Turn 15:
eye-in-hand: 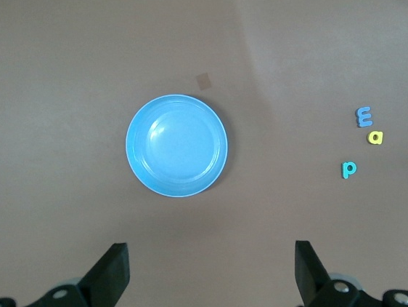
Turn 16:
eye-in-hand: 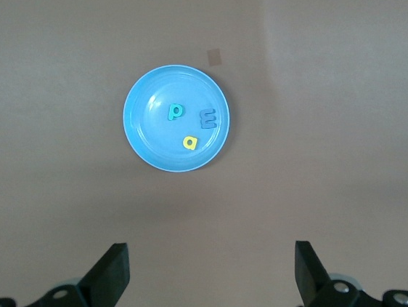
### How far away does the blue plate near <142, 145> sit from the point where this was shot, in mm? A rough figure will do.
Around 538 mm

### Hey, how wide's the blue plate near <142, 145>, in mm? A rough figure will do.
Around 200 mm

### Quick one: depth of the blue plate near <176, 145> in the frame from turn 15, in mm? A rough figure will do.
Around 558 mm

